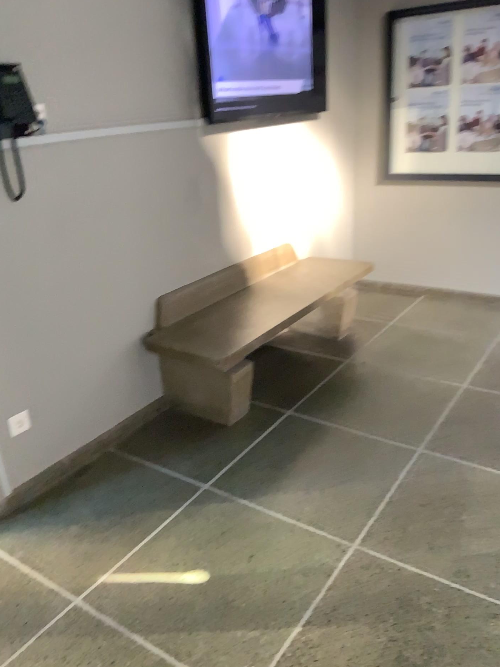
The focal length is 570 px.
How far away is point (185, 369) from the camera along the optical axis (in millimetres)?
2812

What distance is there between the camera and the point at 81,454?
266 cm

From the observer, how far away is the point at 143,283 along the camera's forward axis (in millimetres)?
2841

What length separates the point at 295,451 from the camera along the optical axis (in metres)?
2.64

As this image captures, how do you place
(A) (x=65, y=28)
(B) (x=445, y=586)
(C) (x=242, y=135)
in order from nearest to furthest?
(B) (x=445, y=586), (A) (x=65, y=28), (C) (x=242, y=135)

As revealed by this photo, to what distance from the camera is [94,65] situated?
238 centimetres

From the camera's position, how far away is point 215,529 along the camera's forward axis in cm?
218

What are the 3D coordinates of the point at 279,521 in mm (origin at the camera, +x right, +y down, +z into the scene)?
(114, 722, 2203)

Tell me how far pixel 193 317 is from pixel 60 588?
4.91 ft

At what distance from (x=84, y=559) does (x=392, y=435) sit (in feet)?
4.77

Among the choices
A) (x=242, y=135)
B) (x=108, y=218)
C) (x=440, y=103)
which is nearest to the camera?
(x=108, y=218)

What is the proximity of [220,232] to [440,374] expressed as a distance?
1487 millimetres

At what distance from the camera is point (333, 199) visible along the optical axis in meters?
4.37

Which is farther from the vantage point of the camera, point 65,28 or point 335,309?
point 335,309

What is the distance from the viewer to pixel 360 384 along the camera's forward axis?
3188mm

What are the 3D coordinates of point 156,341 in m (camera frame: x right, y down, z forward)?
(-0.46, 0.04, 2.79)

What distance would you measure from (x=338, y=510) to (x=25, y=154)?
5.99 ft

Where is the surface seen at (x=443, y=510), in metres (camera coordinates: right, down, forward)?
(0.74, 0.68, 2.20)

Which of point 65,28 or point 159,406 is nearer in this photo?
point 65,28

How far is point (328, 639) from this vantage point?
1719 mm

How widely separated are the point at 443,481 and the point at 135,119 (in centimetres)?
208

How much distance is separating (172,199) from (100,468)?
4.45 ft

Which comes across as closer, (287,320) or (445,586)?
(445,586)
